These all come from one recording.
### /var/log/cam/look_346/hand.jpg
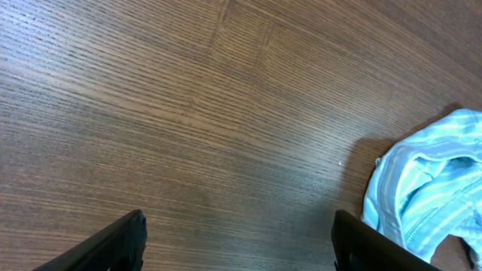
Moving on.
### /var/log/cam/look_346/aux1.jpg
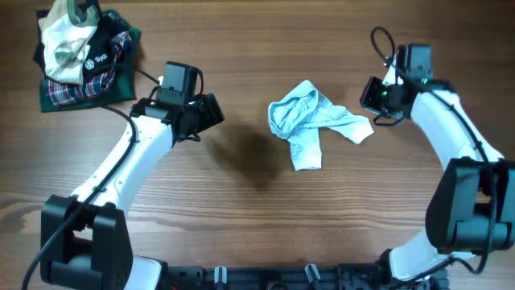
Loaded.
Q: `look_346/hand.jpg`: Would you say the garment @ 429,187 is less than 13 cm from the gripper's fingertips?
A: No.
